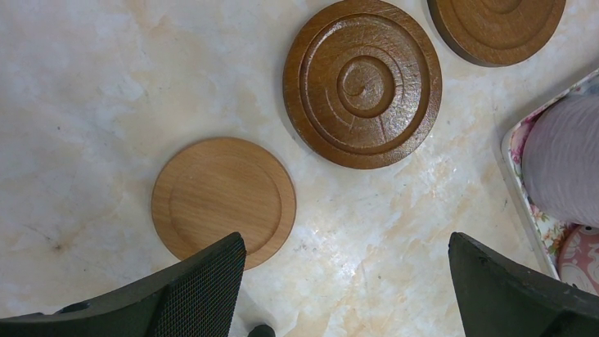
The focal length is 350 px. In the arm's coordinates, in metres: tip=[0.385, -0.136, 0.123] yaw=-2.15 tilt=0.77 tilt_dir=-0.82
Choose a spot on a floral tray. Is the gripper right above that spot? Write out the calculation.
Floral tray: at (548, 229)
Going straight down, the gripper lands at: (312, 205)
Gap right in the image ≈ 0.204 m
Gap up in the image ≈ -0.028 m
Image right, in the arm's axes = (cos(yaw), sin(yaw)) = (cos(-2.15), sin(-2.15)) = (-0.547, -0.837)
Image up, in the arm's axes = (-sin(yaw), cos(yaw)) = (0.837, -0.547)
Move = gap right × image right + gap up × image up = 0.204 × (-0.547, -0.837) + (-0.028) × (0.837, -0.547) = (-0.135, -0.155) m
Goal = tip + move = (0.385, -0.136) + (-0.135, -0.155) = (0.250, -0.291) m
Distance to move = √((-0.135)² + (-0.155)²) = 0.206 m
Lined up (within 0.02 m)? 0.206 ≥ 0.02, so no
